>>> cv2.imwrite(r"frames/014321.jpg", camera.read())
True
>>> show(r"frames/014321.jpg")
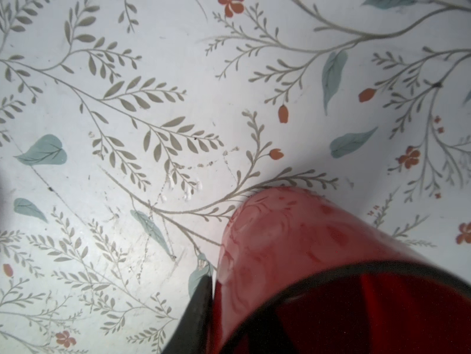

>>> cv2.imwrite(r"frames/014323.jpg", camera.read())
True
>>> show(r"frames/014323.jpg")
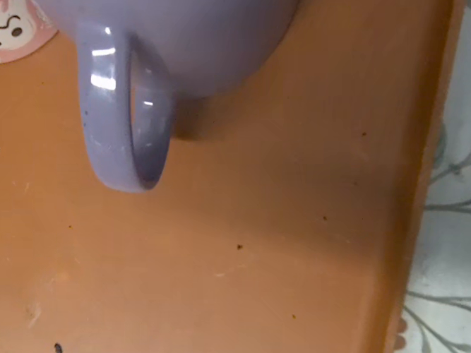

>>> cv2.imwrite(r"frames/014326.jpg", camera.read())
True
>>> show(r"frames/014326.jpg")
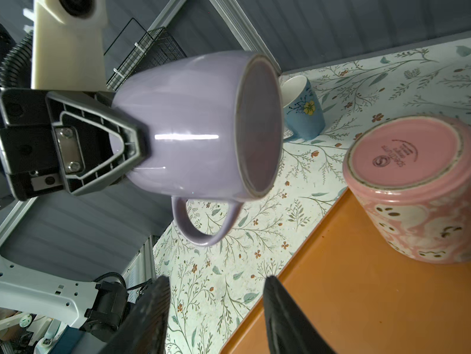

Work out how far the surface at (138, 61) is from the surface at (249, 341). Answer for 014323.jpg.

10.4 cm

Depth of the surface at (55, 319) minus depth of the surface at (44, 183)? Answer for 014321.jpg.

2.1 cm

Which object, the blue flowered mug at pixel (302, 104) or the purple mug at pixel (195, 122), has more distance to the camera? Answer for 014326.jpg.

the blue flowered mug

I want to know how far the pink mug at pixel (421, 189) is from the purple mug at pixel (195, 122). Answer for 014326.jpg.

16.6 cm

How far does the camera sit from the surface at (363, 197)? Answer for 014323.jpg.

17.5 cm

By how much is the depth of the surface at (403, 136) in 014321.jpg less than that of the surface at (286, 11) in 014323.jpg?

3.7 cm

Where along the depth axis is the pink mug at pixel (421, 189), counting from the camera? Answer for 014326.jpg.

15.4 cm

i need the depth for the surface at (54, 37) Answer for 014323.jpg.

19.3 cm

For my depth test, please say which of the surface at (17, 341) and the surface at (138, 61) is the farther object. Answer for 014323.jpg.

the surface at (17, 341)

